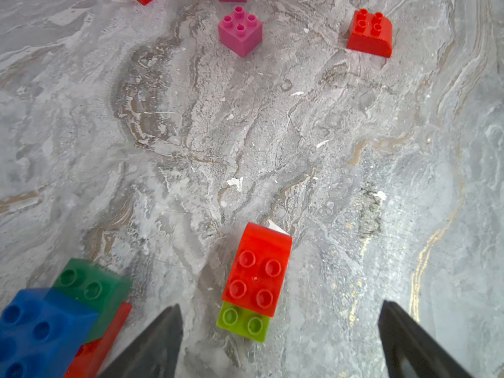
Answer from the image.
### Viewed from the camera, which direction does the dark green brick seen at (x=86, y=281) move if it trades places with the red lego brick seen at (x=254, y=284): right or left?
Right.

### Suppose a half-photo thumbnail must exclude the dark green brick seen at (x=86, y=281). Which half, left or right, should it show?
Right.

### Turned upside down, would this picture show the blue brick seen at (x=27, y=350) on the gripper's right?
Yes.

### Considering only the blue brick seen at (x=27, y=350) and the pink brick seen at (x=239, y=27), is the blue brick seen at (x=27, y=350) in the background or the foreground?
The foreground.

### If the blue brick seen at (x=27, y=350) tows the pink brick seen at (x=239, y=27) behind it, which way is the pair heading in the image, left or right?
Left.

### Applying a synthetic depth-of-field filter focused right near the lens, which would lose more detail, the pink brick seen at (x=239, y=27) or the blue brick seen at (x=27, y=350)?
The pink brick.

